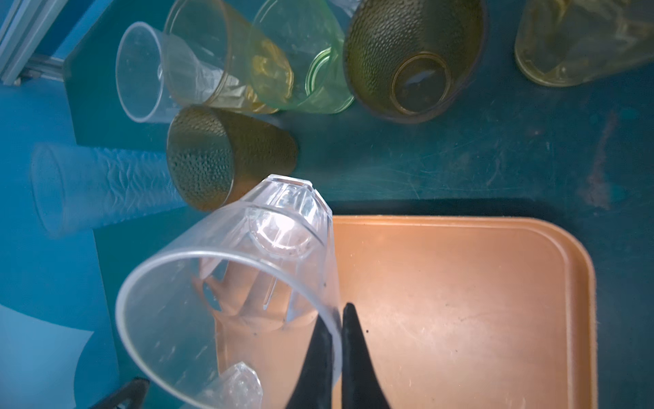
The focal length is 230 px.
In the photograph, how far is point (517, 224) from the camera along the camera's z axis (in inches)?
6.57

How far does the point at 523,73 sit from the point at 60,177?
0.38 meters

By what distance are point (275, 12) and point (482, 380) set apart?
12.30 inches

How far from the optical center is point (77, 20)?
1.384 ft

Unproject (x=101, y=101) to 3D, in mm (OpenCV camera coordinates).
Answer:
(-436, -155, 441)

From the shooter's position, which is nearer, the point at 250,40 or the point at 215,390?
the point at 215,390

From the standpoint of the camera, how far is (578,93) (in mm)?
150

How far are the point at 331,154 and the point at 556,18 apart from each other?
0.17 metres

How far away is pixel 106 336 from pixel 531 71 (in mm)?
834

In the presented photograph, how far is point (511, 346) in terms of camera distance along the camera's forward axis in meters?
0.18

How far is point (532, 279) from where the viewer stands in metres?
0.17

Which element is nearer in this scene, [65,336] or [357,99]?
[357,99]

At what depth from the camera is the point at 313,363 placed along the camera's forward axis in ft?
0.21

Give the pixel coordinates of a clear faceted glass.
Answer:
(230, 283)

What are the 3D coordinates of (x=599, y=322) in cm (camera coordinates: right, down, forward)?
(18.4, 8.6, 15.6)

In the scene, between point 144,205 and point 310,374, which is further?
point 144,205

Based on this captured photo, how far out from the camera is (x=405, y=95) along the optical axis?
194mm

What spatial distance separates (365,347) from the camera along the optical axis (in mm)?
72
